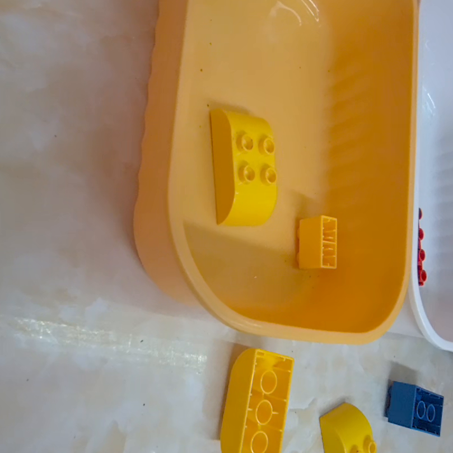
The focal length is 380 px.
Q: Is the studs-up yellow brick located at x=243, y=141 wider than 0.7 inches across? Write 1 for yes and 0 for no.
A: 1
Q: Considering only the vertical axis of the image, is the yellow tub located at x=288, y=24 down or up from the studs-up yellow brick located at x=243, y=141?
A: up
